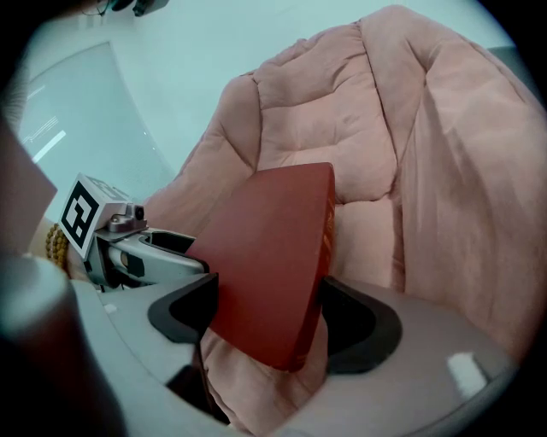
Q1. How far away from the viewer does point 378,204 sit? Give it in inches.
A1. 6.7 in

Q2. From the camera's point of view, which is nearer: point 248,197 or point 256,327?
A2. point 256,327

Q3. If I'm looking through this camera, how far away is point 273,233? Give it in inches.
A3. 4.4 in

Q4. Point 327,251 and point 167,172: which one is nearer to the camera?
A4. point 327,251

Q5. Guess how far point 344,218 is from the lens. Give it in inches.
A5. 7.9 in

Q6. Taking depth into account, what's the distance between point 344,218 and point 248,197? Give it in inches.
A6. 6.3 in

